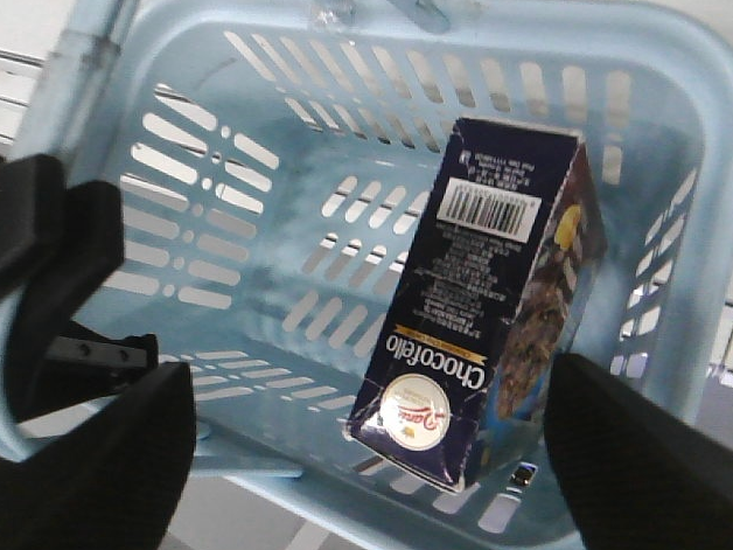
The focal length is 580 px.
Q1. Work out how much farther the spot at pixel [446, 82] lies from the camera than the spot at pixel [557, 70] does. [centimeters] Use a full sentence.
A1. Along the optical axis, the spot at pixel [446, 82] is offset behind the spot at pixel [557, 70] by 4.1cm.

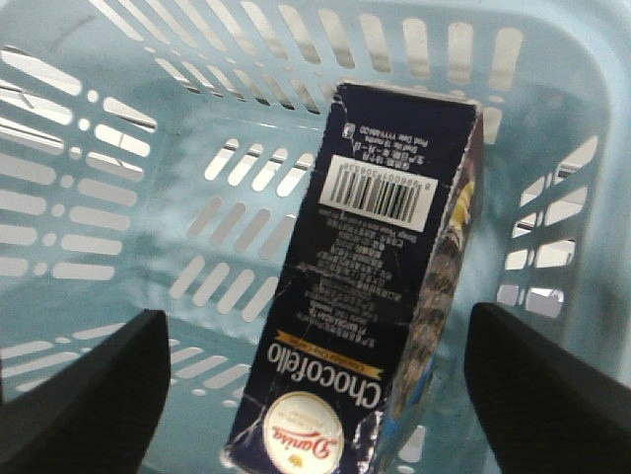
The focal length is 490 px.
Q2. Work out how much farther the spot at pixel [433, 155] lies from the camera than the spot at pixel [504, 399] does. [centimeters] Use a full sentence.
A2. Along the optical axis, the spot at pixel [433, 155] is offset behind the spot at pixel [504, 399] by 3.9cm.

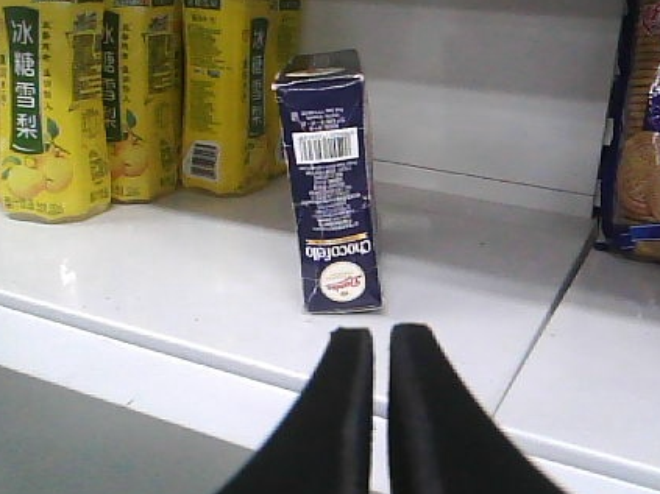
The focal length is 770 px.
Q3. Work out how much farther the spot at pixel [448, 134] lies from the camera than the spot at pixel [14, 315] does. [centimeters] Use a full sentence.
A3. Along the optical axis, the spot at pixel [448, 134] is offset behind the spot at pixel [14, 315] by 23.8cm.

